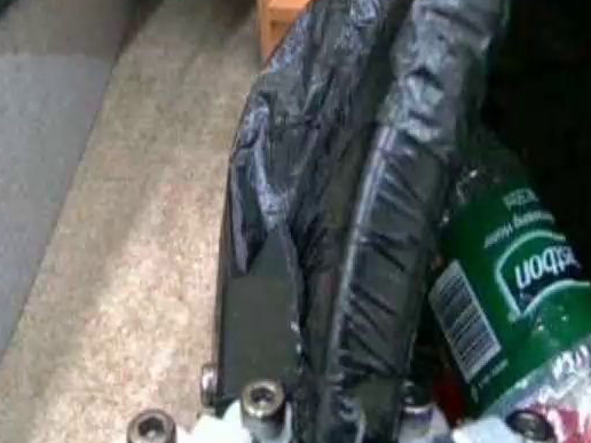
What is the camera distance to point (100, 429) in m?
0.401

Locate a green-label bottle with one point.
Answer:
(520, 284)

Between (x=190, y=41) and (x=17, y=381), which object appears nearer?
(x=17, y=381)

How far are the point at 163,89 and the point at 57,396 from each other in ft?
1.165

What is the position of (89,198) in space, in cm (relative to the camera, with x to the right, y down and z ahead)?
(-21.5, -1.8, 56.9)

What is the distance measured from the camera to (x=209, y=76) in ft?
2.319

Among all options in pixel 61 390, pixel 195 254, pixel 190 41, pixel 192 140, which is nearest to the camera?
pixel 61 390

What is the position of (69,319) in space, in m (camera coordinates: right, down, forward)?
(-0.197, 0.064, 0.468)

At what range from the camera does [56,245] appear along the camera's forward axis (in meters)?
0.525

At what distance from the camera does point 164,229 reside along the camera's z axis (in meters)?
0.536

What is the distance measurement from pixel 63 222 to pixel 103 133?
121mm

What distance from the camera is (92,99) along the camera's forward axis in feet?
2.088

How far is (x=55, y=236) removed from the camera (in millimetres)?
532

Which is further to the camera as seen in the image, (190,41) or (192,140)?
(190,41)

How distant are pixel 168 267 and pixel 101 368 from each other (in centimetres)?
9.8

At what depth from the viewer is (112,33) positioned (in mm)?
715

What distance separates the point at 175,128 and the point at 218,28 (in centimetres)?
18.7

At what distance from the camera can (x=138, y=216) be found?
21.64 inches
